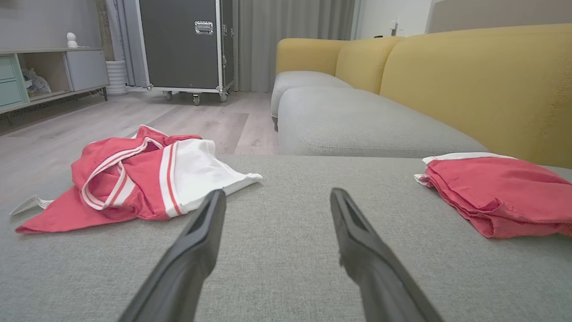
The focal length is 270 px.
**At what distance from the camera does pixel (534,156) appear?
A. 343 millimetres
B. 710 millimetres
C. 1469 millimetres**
B. 710 millimetres

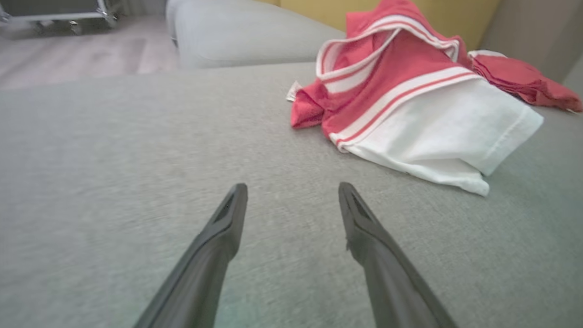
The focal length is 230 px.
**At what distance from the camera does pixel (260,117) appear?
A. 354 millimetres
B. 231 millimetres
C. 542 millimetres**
B. 231 millimetres

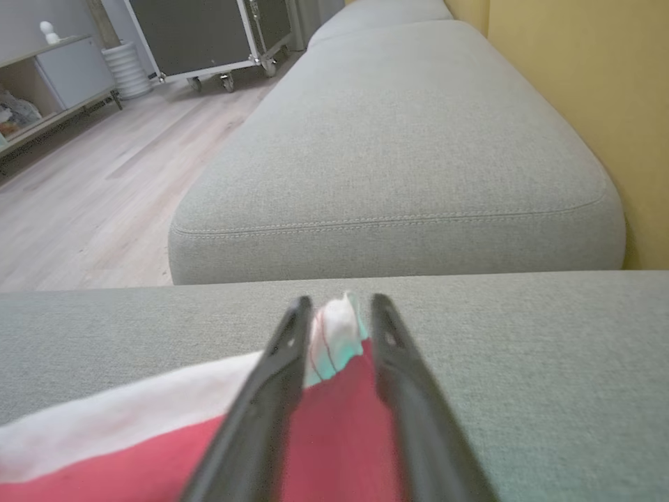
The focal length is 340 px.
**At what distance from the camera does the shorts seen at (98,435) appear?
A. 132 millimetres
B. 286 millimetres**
A. 132 millimetres

